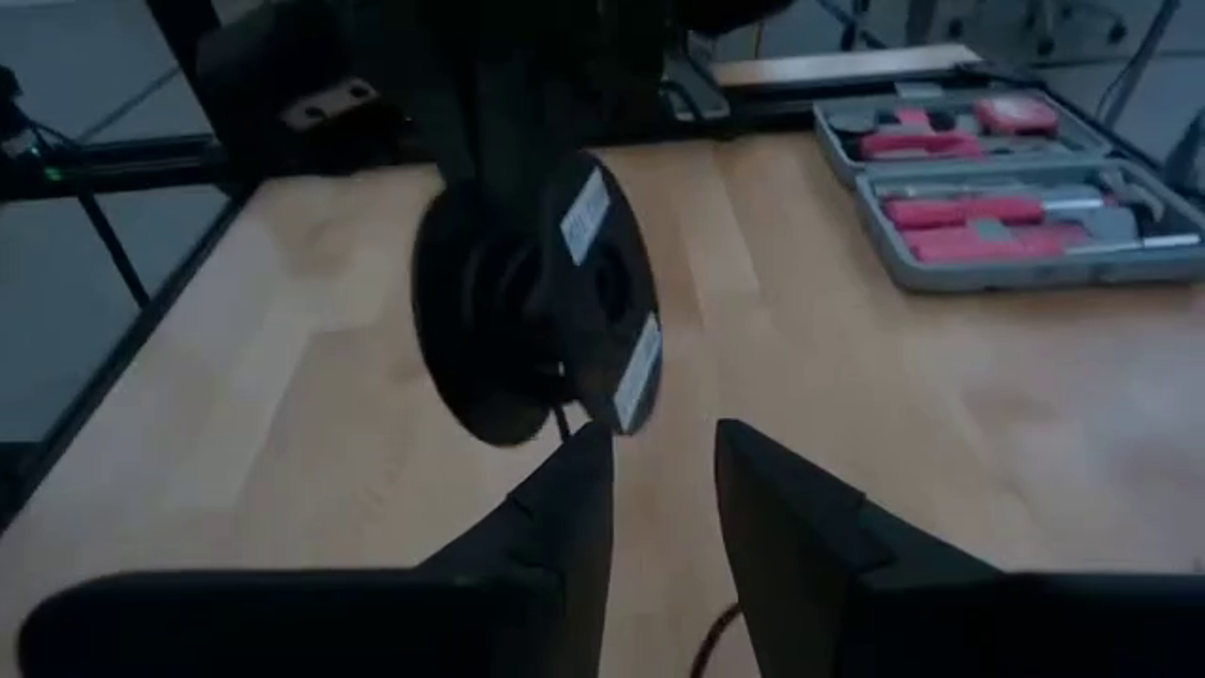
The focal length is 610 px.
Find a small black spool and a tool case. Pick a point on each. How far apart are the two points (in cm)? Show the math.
Small black spool: pixel (537, 319), depth ≈ 14.5 cm
Tool case: pixel (1006, 204), depth ≈ 42.3 cm
Difference in the image plane ≈ 30.8 cm
Depth difference = 42.3 - 14.5 = 27.8 cm
Distance = sqrt(difference in the image plane^2 + depth difference^2) = sqrt(30.8^2 + 27.8^2) = 41.5 cm
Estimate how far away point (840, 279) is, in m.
0.407
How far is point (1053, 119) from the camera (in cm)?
49.9
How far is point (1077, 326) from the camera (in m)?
0.361
